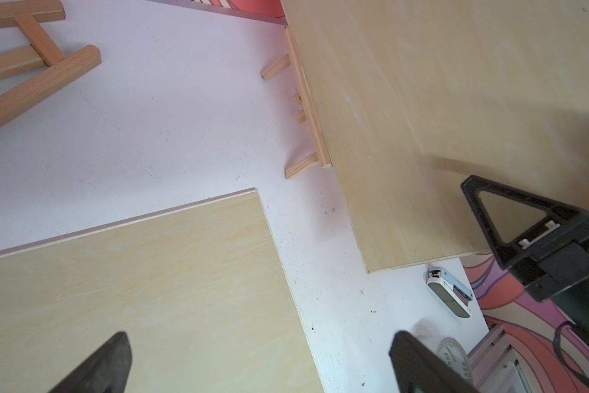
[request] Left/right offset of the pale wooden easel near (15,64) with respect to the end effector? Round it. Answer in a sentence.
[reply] The side-to-side move that centers the gripper on the pale wooden easel near (15,64) is 28 cm left.
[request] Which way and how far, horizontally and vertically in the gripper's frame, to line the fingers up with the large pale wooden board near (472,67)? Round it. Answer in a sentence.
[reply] In the tool frame, pointing the fingers straight at the large pale wooden board near (472,67) calls for a shift of 22 cm right and 7 cm up.
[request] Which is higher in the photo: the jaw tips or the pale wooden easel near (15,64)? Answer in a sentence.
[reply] In the photo, the pale wooden easel near (15,64) appears higher than the jaw tips.
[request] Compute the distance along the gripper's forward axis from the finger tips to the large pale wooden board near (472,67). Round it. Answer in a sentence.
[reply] The forward distance from the fingertips along the approach axis to the large pale wooden board near (472,67) is 25 cm.
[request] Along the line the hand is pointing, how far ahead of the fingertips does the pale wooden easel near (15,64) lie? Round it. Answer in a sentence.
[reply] Along where the gripper points, the separation between its tips and the pale wooden easel near (15,64) is 27 cm.
